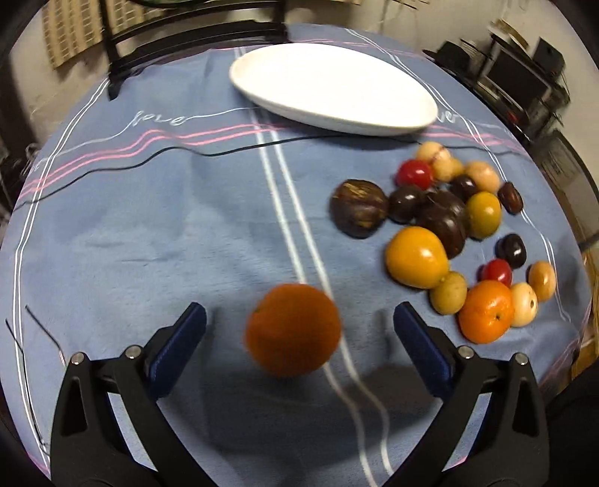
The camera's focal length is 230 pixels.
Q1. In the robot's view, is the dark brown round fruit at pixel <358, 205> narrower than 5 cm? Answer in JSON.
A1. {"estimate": true}

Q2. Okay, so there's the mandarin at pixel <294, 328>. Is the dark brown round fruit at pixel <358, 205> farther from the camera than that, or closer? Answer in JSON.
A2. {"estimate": "farther"}

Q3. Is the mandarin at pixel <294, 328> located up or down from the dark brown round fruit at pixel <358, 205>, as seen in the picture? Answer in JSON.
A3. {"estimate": "down"}

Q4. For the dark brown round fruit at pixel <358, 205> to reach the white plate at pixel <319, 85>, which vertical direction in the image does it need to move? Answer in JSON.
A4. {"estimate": "up"}

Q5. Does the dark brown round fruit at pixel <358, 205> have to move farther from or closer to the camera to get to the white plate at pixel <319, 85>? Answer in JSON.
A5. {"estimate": "farther"}

